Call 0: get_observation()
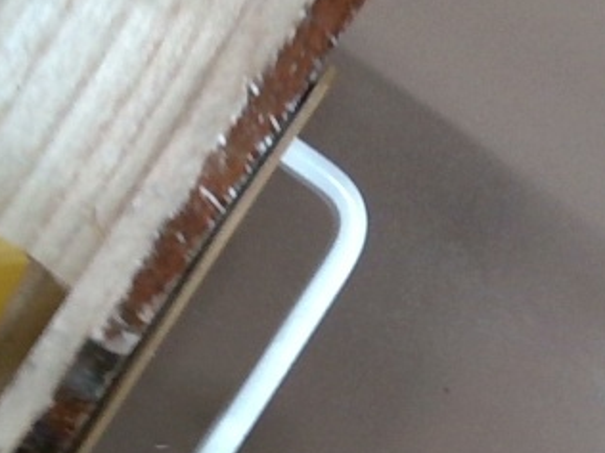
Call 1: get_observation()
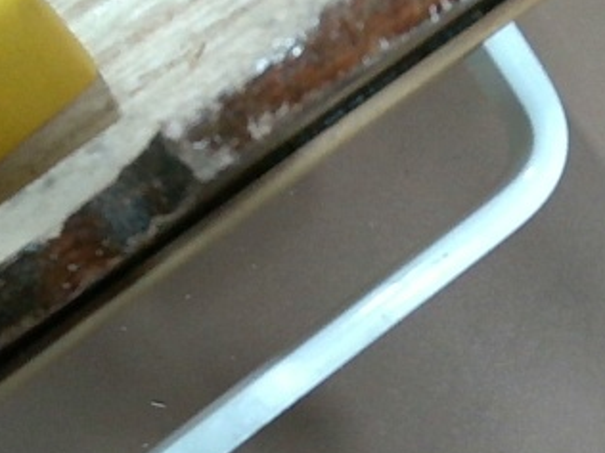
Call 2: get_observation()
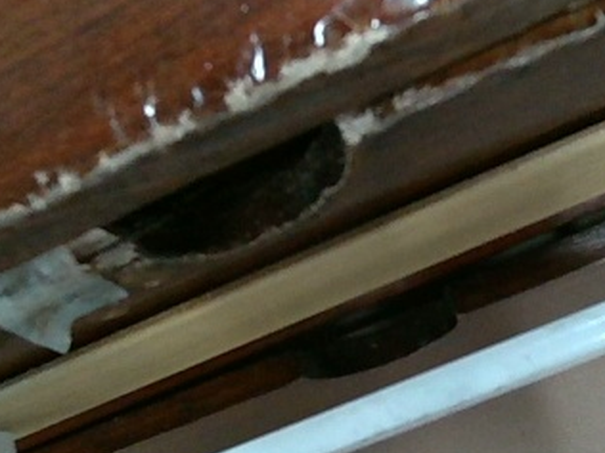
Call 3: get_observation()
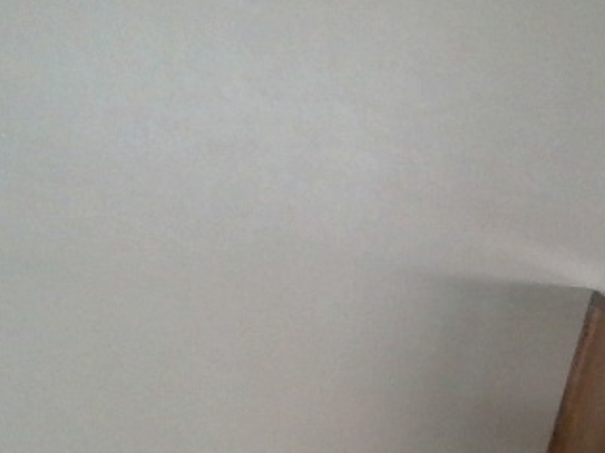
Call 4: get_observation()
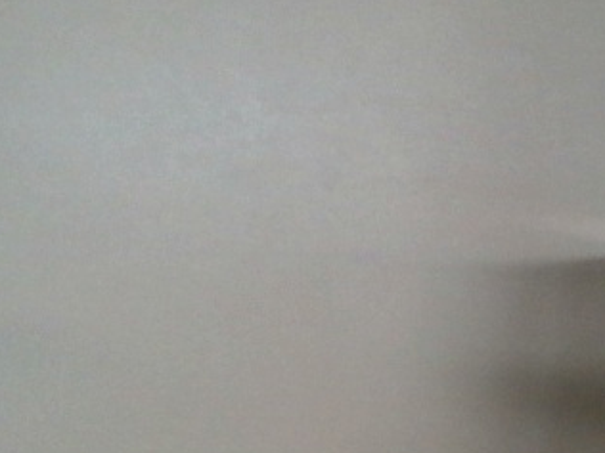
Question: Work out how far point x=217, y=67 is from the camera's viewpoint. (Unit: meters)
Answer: 0.630 meters.

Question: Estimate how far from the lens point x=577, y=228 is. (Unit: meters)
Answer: 0.574 meters.

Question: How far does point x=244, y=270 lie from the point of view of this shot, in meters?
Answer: 0.633 meters.

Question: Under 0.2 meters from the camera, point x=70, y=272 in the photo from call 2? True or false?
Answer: True.

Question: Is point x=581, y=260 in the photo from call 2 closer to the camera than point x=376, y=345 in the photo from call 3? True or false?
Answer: True.

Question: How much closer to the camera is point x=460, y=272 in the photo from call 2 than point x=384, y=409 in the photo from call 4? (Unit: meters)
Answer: 0.455 meters.

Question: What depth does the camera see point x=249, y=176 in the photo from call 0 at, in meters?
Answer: 0.150 meters.

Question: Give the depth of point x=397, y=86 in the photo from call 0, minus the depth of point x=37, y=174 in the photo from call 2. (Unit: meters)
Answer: 0.241 meters.

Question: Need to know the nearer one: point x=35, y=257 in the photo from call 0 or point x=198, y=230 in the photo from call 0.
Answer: Point x=198, y=230 in the photo from call 0.

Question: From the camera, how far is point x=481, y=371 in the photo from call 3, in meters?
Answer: 0.609 meters.

